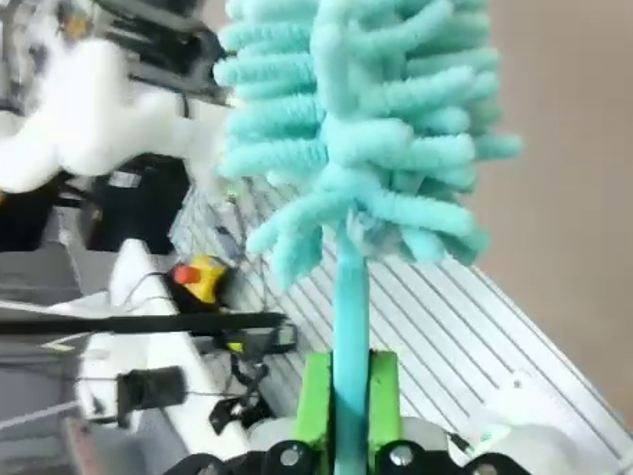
[INFO] estimated depth of the point at <154, 436>: 984 mm
[INFO] estimated depth of the point at <110, 390>: 1174 mm
[INFO] estimated depth of the fluffy teal duster seen at <357, 88>: 115 mm
[INFO] estimated depth of the point at <603, 178>: 414 mm
[INFO] estimated depth of the point at <462, 442>: 603 mm
